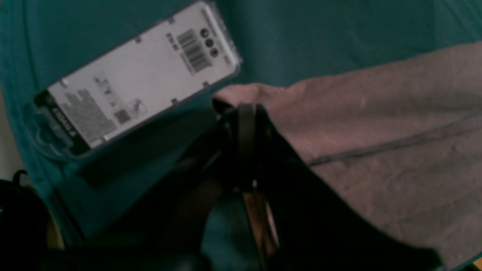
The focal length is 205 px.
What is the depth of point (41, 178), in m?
0.14
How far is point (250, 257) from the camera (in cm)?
17.2
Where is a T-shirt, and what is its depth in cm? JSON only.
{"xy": [395, 113], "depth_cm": 14.6}
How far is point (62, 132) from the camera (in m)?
0.13
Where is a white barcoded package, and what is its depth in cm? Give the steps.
Pixel: (139, 75)
Edges: (51, 128), (227, 31)
Size in the image = sqrt((227 - 51)^2 + (128 - 31)^2) = 201 px
True size: about 12.9 cm
Distance from the camera = focal length * true size / size in the image = 205 * 12.9 / 201 = 13.2 cm
